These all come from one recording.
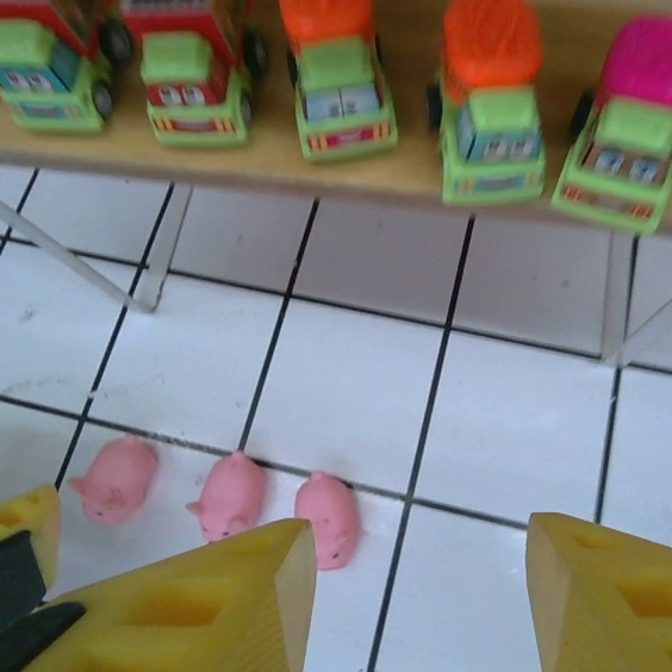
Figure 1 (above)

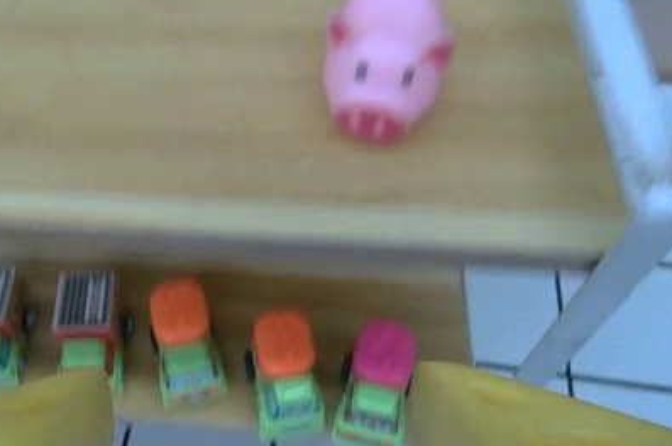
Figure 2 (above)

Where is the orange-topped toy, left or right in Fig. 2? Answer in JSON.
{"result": "left"}
